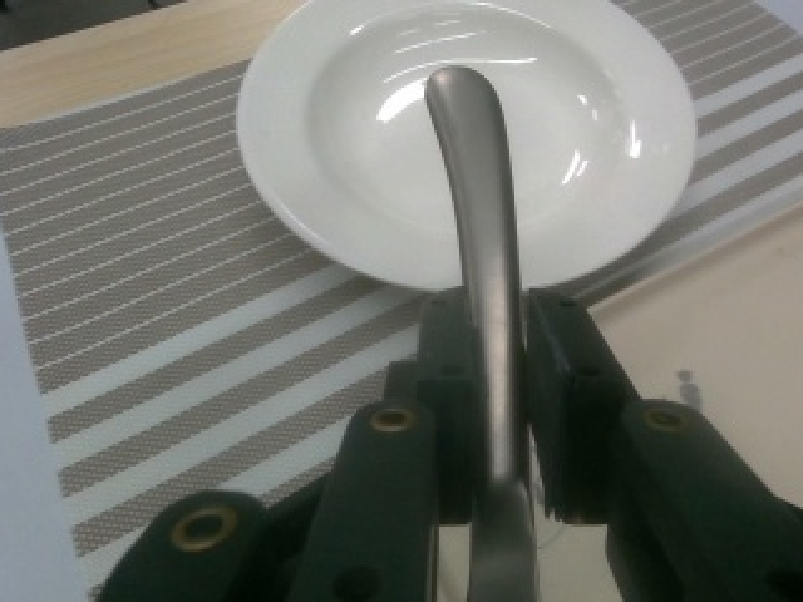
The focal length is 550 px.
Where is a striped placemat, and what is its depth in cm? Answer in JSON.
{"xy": [214, 344], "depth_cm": 22.4}
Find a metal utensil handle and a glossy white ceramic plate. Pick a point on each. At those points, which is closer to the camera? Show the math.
Metal utensil handle: pixel (460, 94), depth ≈ 11.8 cm
Glossy white ceramic plate: pixel (335, 124), depth ≈ 26.6 cm
Depths: 11.8 < 26.6
Answer: metal utensil handle
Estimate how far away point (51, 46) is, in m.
0.335
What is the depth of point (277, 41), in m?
0.265
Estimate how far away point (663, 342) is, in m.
0.229
